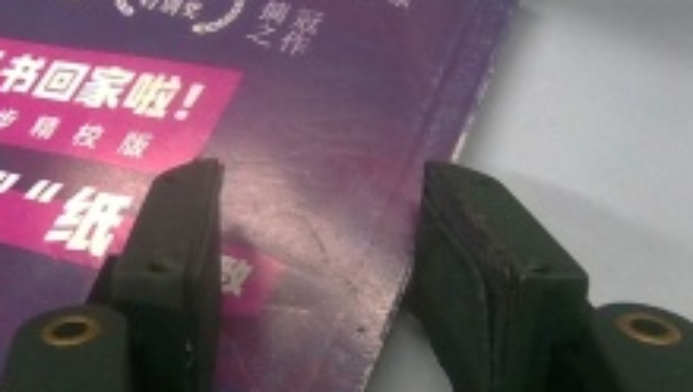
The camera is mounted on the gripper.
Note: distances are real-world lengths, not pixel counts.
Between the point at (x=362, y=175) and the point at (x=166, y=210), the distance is 4.7 cm.
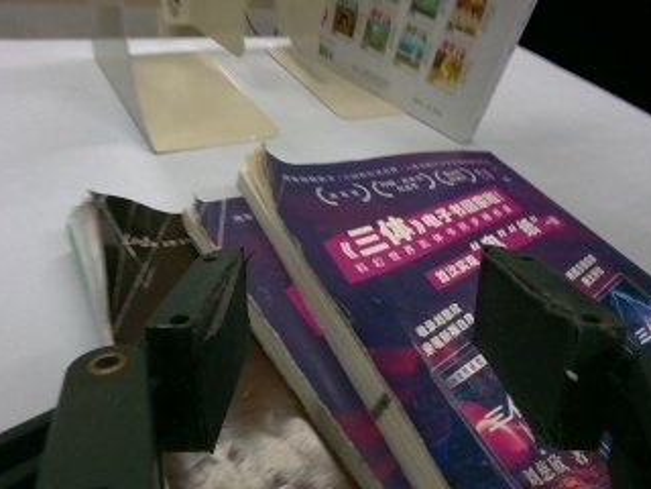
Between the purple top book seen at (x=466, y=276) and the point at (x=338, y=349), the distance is 7.0 cm.
